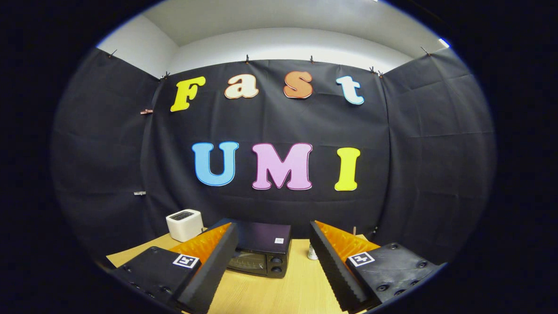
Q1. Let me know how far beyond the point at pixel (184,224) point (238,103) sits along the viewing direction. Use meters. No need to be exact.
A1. It's 0.40m deeper.

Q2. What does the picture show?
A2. A fisheye view shows a gripper facing a dark oven and a white box-like object on a wooden table, with colorful letters spelling "Fast UMI" on a black curtain behind.

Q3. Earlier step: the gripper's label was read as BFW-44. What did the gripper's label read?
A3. The gripper's label read BFW-44.

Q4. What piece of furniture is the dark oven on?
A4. Table

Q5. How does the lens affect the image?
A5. The fisheye lens gives a round, distorted view with black corners.

